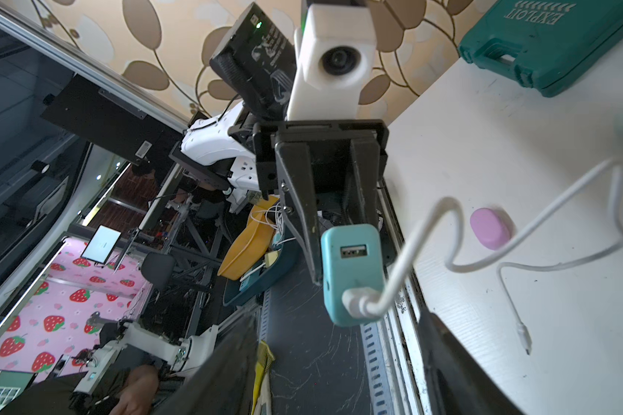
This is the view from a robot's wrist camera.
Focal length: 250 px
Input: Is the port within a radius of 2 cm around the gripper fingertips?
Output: No.
